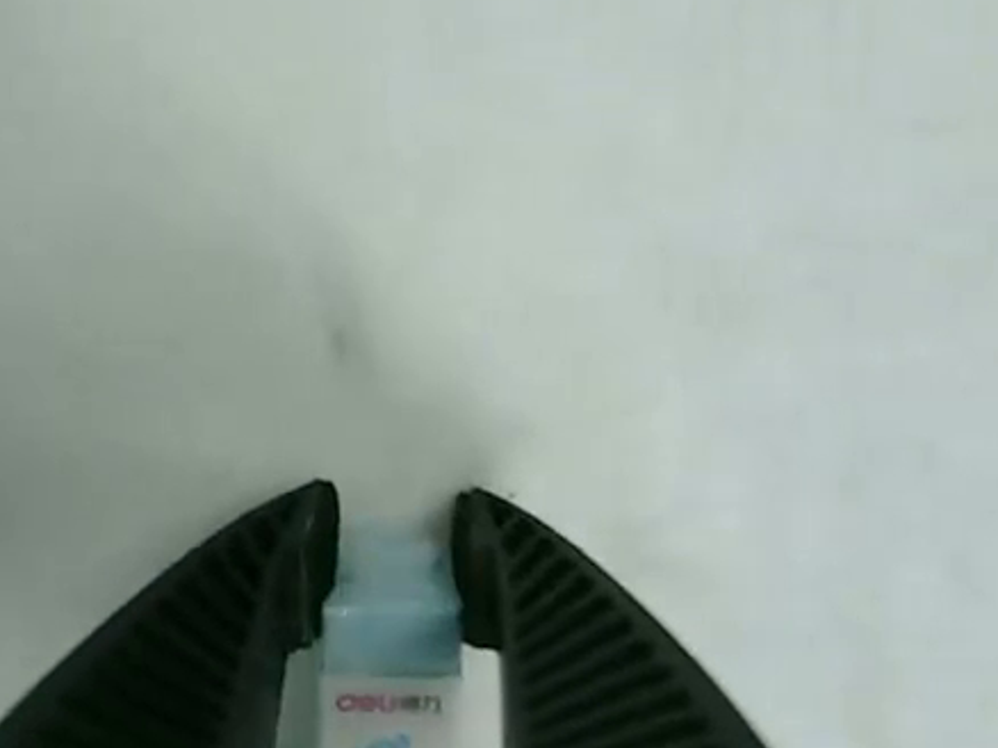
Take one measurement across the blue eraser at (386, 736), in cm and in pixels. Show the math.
Physical size ≈ 1.8 cm
Edge pixels: (320, 735), (457, 739)
Size in pixels = √((457 − 320)² + (739 − 735)²) = 137 px
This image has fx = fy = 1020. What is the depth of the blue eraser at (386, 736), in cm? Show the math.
Depth = focal length × physical size / size in pixels = 1020 × 1.8 / 137 = 13.4 cm
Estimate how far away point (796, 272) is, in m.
0.17
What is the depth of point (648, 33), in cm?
15.5
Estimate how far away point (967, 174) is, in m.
0.17
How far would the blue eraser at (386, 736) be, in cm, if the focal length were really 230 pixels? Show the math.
Depth = focal length × physical size / size in pixels = 230 × 1.8 / 137 = 3.0 cm
